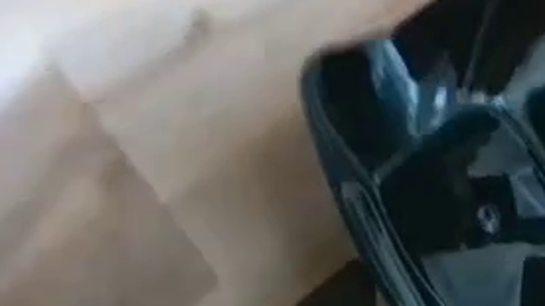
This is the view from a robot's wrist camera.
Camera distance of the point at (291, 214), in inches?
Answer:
4.5 inches
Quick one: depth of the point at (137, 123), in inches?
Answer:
4.2 inches
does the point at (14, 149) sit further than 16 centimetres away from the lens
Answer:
no
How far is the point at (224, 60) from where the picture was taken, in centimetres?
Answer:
11.5 centimetres
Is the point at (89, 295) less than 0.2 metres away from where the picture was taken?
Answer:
yes
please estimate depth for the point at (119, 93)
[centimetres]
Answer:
10.6 centimetres
